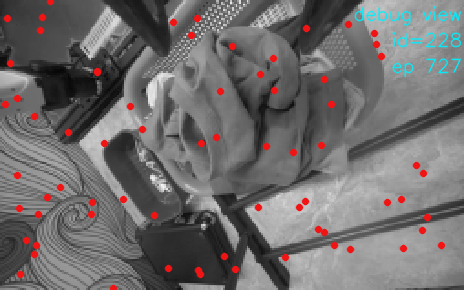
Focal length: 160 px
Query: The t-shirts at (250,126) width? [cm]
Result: 20.7 cm
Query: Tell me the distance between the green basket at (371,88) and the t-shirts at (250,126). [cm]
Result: 15.9 cm
